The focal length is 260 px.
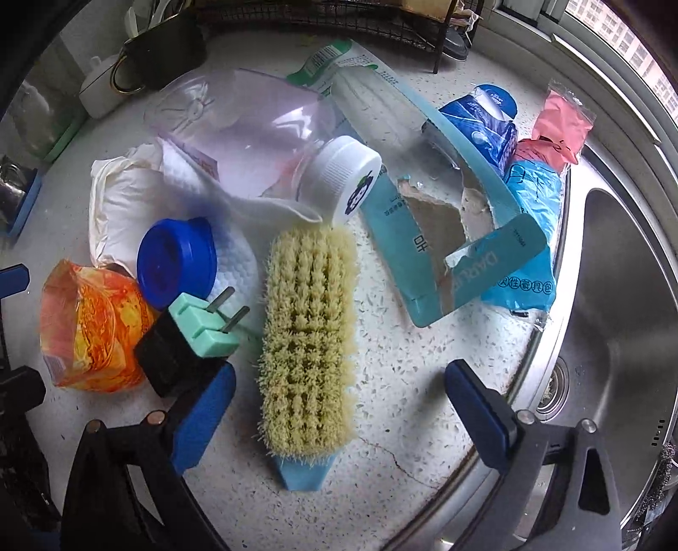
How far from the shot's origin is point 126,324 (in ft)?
0.272

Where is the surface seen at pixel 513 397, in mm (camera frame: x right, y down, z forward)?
(93, 58, 108)

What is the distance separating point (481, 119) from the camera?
116 mm

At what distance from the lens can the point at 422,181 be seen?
0.117 metres

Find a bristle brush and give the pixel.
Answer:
[307, 334]

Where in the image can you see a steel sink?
(614, 296)

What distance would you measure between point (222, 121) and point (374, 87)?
98 mm

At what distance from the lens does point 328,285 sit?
97 millimetres

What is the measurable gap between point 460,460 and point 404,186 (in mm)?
144

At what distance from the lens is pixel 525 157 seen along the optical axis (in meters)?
0.123

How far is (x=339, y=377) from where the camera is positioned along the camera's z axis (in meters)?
0.090

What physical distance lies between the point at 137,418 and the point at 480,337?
0.206 m

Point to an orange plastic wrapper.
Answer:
(91, 326)

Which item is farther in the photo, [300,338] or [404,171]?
[404,171]

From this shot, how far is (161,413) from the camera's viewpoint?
65 mm

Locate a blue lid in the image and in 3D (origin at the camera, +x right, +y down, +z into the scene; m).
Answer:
(176, 261), at (-0.072, -0.013, 0.096)

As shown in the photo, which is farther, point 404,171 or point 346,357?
point 404,171

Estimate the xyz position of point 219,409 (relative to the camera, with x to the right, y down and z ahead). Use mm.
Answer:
(-50, 49, 90)

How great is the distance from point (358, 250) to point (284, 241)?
40 mm

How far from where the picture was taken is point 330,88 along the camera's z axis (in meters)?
0.140

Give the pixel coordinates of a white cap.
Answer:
(340,176)
